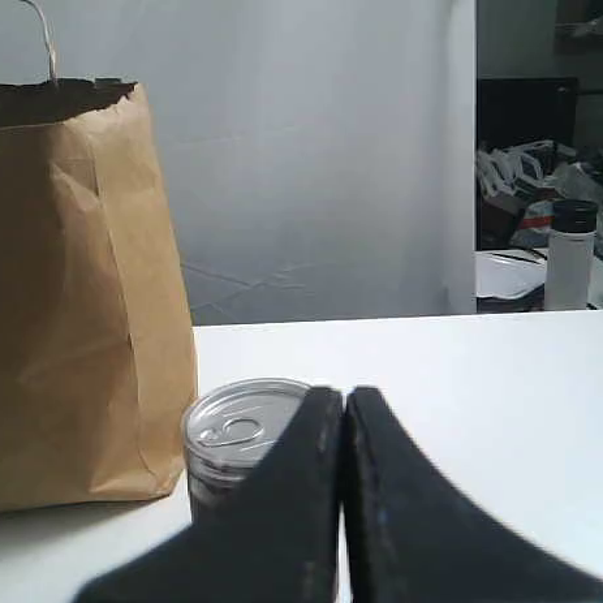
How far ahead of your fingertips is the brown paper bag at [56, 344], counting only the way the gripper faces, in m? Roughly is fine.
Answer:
0.24
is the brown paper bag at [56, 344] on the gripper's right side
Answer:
No.
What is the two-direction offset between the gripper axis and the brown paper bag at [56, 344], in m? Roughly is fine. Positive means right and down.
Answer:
(-0.16, 0.09)
